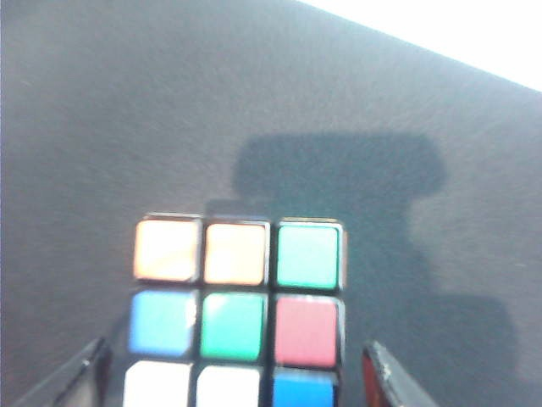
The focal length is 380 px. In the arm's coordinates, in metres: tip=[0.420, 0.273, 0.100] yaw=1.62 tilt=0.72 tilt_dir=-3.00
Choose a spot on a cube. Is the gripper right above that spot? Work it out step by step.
Cube: pixel (238, 289)
Where the gripper would land: (242, 348)
Error right in the image ≈ -0.002 m
Error up in the image ≈ 0.015 m
Image right, in the arm's axes = (cos(yaw), sin(yaw)) = (cos(1.62), sin(1.62)) = (-0.049, 0.999)
Image up, in the arm's axes = (-sin(yaw), cos(yaw)) = (-0.999, -0.049)
Move = error right × image right + error up × image up = -0.002 × (-0.049, 0.999) + 0.015 × (-0.999, -0.049) = (-0.015, -0.003) m
Goal = tip + move = (0.420, 0.273) + (-0.015, -0.003) = (0.405, 0.270) m
Length of the move = √((-0.015)² + (-0.003)²) = 0.015 m
Lined up (within 0.02 m)? 0.015 < 0.02, so yes
